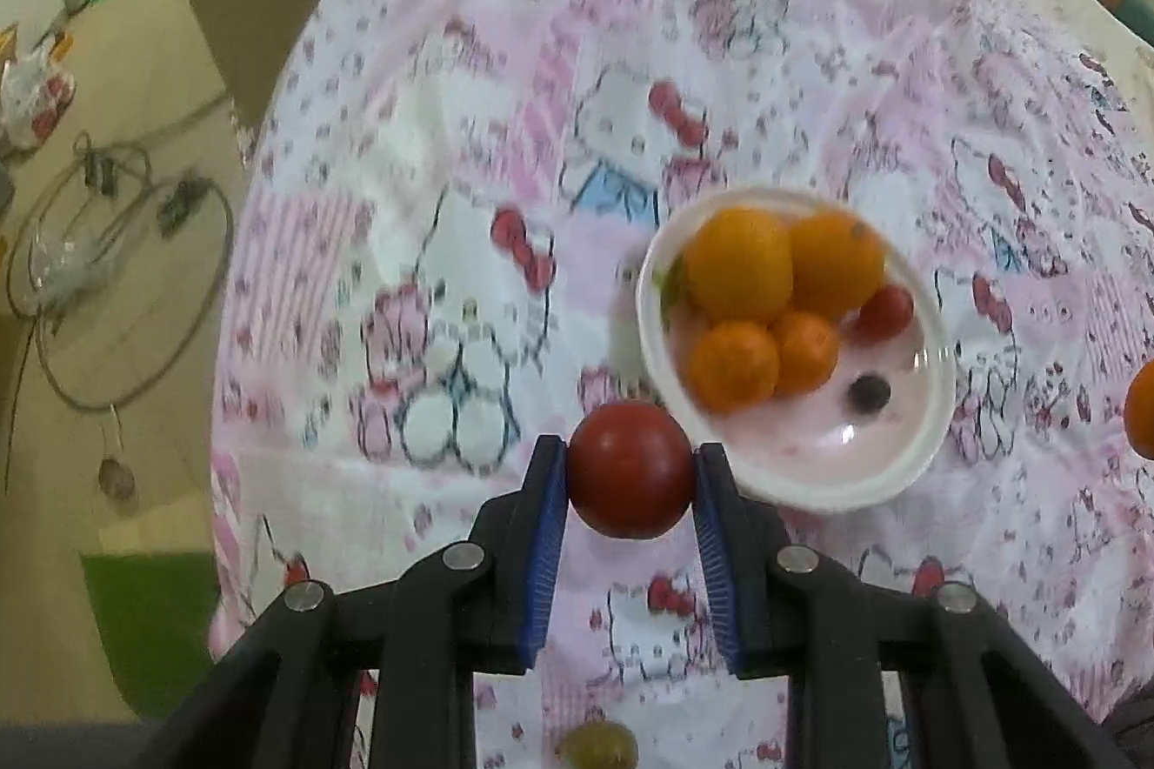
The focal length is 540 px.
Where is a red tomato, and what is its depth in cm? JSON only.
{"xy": [631, 471], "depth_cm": 11.1}
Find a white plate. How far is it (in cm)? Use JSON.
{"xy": [805, 452], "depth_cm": 26.5}
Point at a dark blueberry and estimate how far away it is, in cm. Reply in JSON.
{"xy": [868, 393], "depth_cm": 27.8}
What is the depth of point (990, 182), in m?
0.387
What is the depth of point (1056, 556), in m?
0.246
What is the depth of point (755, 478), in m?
0.231
